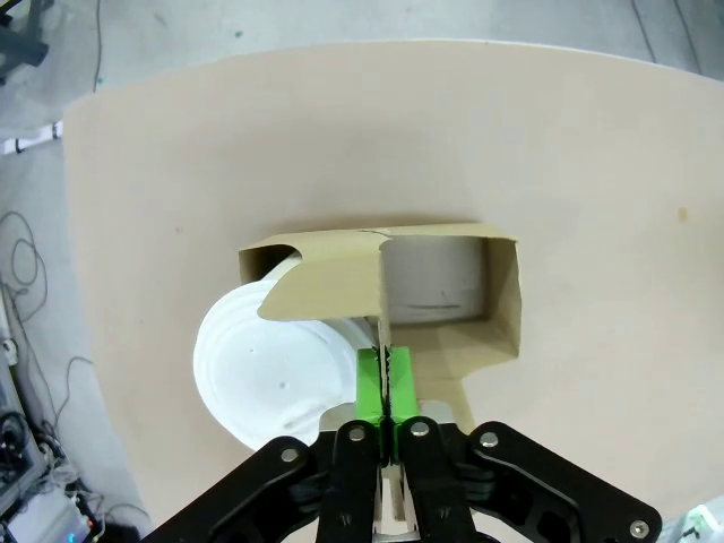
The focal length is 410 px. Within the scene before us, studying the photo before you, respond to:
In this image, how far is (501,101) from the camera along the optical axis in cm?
31.8

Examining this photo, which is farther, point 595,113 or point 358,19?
point 358,19

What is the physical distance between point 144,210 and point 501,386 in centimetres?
37.4

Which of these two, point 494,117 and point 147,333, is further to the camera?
point 147,333

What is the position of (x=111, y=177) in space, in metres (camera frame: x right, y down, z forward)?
(-0.241, -0.097, 0.335)

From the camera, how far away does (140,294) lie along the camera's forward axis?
35.6 cm

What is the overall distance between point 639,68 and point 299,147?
34.5 cm

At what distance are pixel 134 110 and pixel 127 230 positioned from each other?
0.378ft

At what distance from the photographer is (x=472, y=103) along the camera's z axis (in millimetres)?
319

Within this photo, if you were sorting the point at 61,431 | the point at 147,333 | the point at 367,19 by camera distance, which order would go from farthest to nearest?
the point at 61,431 → the point at 367,19 → the point at 147,333

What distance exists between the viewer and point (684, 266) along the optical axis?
0.34m

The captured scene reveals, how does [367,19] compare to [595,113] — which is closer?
[595,113]

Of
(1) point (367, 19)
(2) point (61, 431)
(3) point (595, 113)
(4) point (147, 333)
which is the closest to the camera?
(3) point (595, 113)

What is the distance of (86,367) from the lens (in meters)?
1.42

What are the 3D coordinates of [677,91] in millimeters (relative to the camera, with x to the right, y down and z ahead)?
(330, -195, 305)

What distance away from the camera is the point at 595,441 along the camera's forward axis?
14.81 inches

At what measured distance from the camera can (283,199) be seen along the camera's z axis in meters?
0.34

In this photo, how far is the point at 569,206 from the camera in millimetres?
333

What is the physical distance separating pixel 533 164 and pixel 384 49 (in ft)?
0.53

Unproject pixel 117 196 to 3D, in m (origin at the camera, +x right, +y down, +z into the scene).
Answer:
(-0.234, -0.078, 0.339)

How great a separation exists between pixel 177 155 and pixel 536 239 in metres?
0.33

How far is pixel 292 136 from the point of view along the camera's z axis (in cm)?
32.8

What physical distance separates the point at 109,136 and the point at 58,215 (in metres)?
1.38
